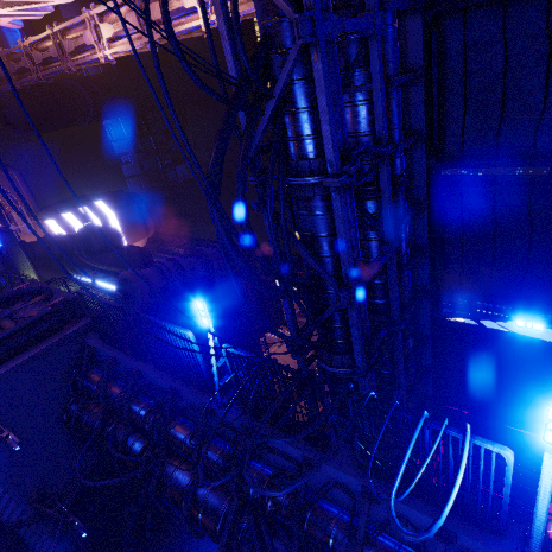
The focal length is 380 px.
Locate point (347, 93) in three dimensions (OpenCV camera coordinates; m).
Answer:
(1.69, -4.29, 8.56)

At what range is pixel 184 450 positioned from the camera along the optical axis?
37.6 ft

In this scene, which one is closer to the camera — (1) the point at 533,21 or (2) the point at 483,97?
(1) the point at 533,21

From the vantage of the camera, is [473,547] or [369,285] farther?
[369,285]

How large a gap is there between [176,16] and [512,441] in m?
25.8

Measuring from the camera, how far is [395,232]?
10.2 meters

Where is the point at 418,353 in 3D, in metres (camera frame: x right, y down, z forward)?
(4.89, 2.59, 12.65)

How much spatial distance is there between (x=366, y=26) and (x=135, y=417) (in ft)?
41.8

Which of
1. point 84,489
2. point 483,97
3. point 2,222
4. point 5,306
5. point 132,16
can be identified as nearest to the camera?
point 483,97

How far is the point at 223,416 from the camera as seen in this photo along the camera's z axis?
7.37 m

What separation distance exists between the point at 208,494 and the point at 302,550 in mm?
3141

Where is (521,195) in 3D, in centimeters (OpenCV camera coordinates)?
(657, -216, 948)

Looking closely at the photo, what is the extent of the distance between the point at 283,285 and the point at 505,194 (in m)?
6.52

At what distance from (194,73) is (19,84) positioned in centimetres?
3712

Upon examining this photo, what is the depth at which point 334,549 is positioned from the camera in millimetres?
8330

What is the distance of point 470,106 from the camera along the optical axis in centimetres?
916

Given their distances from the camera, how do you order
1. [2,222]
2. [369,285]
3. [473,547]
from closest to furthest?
[473,547]
[369,285]
[2,222]

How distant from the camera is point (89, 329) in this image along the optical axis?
52.0 feet

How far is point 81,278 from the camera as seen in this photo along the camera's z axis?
30.6 meters

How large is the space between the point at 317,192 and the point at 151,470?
33.3 feet

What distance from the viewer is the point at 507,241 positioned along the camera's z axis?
10.3 metres

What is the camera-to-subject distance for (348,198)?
25.9 ft

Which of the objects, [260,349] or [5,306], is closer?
[5,306]
